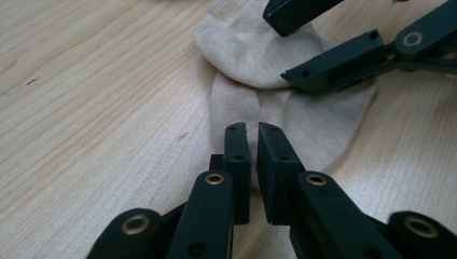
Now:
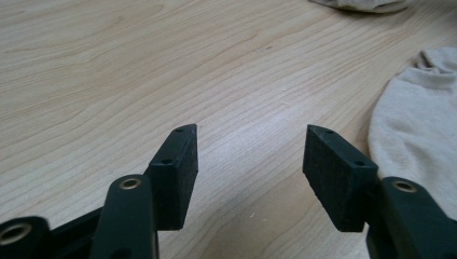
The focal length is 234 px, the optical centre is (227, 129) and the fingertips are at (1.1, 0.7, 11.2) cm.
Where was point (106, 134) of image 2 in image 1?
out of view
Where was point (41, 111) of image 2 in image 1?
out of view
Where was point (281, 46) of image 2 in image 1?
[54, 74]
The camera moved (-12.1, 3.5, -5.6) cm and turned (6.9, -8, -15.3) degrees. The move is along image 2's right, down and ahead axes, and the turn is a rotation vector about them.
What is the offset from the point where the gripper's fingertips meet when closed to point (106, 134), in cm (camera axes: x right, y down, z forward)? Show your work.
In image 1: out of view, so can't triangulate
Estimated depth ≈ 15.2 cm
Right of the camera = (x - centre x) * depth / focal length = (106 - 227) * 15.2 / 234 = -7.9 cm
Down from the camera = (y - centre y) * depth / focal length = (134 - 129) * 15.2 / 234 = 0.3 cm
From the fingertips = (right, down, depth) - fingertips = (-7.9, 0.3, 15.2) - (1.1, 0.7, 11.2) = (-9.0, -0.4, 4.0) cm
Would closing now pinch that exact spot? no
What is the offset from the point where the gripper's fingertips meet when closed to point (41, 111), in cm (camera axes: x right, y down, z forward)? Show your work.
In image 1: out of view, so can't triangulate
Estimated depth ≈ 15.9 cm
Right of the camera ≈ -12.8 cm
Down from the camera ≈ -1.2 cm
From the fingertips = (right, down, depth) - fingertips = (-12.8, -1.2, 15.9) - (1.1, 0.7, 11.2) = (-13.9, -1.9, 4.7) cm
Would closing now pinch that exact spot? no
